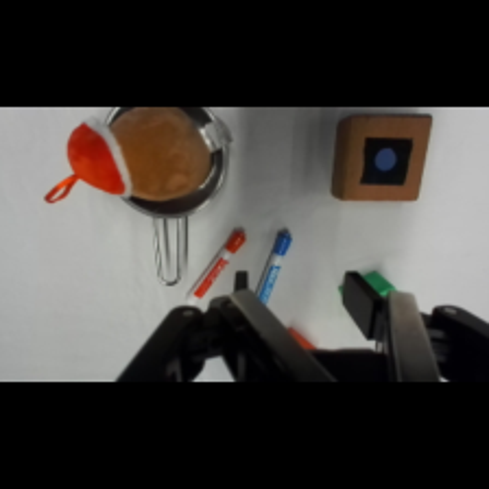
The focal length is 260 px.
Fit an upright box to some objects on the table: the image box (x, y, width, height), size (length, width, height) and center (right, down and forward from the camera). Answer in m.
- wooden box: [332, 116, 100, 85], [0.091, 0.085, 0.039], [0.148, -0.096, 0.302] m
- blue marker: [258, 231, 35, 75], [0.109, 0.022, 0.016], [0.038, 0.035, 0.352] m

